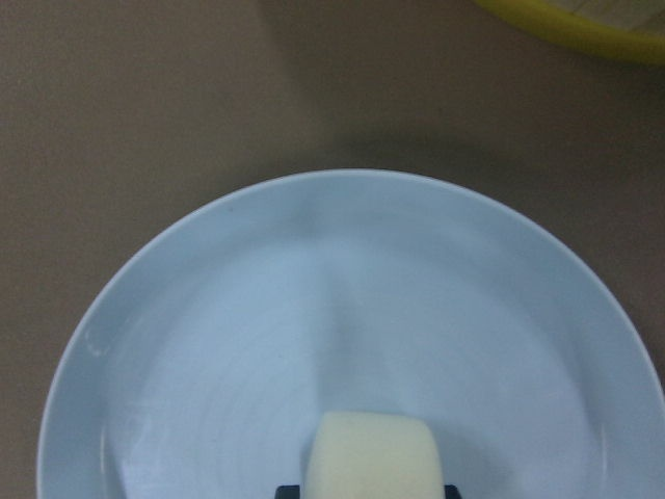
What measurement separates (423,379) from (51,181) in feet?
0.46

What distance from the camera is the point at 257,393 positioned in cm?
15.8

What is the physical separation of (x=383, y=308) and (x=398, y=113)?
64 mm

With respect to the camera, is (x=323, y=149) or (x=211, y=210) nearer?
(x=211, y=210)

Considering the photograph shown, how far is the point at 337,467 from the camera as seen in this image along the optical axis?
126mm

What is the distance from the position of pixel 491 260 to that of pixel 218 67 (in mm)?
108

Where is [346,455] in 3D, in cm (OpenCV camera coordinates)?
(0.4, 5.5, 13.0)

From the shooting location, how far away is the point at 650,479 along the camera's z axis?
0.14 metres

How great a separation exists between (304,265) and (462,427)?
0.243 feet

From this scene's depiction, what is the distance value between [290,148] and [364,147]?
0.02 m

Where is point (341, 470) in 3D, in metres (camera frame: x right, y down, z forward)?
(0.002, 0.057, 0.126)

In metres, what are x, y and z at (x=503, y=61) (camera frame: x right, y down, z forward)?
(0.055, -0.061, 0.156)

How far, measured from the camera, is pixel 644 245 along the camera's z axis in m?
0.16

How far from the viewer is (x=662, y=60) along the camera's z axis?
151 mm

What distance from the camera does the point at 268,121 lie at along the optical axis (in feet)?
0.52

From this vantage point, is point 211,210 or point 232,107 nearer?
point 211,210

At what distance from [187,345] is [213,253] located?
3.2cm

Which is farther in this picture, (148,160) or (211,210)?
(148,160)

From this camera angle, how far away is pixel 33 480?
166 millimetres

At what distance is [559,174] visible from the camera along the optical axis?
157 mm

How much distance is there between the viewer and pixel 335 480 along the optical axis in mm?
123
